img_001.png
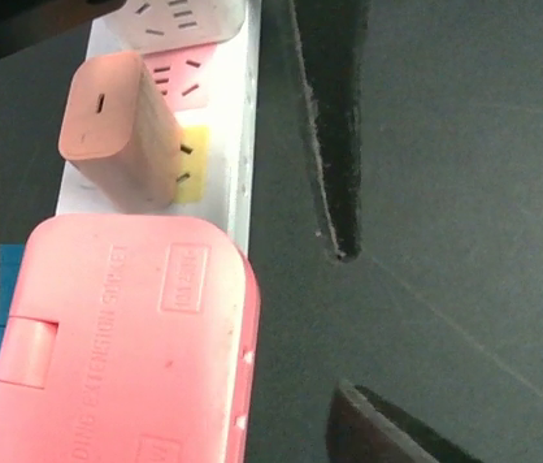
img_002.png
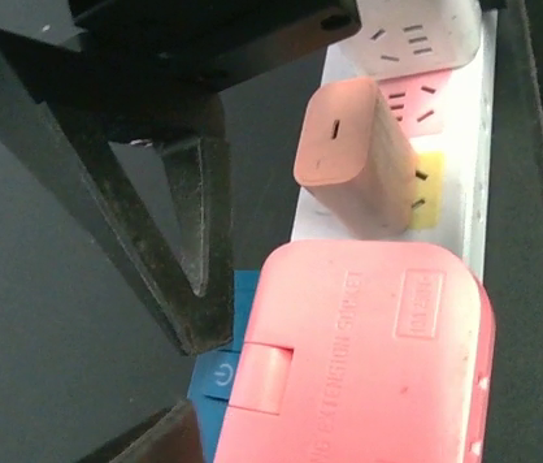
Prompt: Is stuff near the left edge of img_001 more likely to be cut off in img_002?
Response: no

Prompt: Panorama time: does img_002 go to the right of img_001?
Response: no

